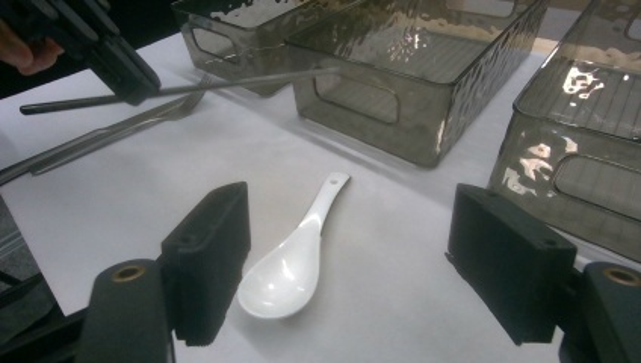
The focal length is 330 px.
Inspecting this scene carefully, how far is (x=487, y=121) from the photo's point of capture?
304 millimetres

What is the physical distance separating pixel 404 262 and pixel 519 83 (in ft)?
0.84

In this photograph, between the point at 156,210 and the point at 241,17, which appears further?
the point at 241,17

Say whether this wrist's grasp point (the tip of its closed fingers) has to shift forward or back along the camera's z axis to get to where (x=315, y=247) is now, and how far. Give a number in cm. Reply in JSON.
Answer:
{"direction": "forward", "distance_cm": 10.1}

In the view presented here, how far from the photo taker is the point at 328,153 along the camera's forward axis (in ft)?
0.96

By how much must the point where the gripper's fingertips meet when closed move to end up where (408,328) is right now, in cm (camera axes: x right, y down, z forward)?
(4.1, 7.5, 7.0)

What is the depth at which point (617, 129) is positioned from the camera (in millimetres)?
279

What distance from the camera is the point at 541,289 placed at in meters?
0.07

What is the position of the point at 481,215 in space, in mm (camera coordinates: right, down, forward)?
(42, 9, 85)

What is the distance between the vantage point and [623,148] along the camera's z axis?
162 mm

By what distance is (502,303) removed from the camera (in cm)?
7.8

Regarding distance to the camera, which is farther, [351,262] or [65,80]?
[65,80]

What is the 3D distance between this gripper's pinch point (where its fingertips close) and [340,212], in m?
0.13

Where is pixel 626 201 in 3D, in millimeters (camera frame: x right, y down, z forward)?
(166, 11, 177)

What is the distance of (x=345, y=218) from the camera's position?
0.24 m

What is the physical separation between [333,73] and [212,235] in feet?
0.72

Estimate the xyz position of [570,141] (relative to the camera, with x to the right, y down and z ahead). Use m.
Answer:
(0.134, -0.022, 0.175)

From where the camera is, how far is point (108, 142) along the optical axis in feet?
1.08

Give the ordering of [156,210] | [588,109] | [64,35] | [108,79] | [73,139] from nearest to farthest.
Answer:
[64,35] → [108,79] → [156,210] → [588,109] → [73,139]

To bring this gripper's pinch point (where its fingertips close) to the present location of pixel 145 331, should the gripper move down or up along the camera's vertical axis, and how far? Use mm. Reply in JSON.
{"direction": "down", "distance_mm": 16}

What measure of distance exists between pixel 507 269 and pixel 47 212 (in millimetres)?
331

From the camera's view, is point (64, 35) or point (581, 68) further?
point (581, 68)

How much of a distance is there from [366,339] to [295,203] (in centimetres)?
11.1

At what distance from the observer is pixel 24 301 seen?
0.975ft

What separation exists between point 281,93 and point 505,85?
24.0 cm

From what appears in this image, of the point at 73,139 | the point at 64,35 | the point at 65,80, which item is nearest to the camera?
the point at 64,35

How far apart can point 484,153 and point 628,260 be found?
11.6 centimetres
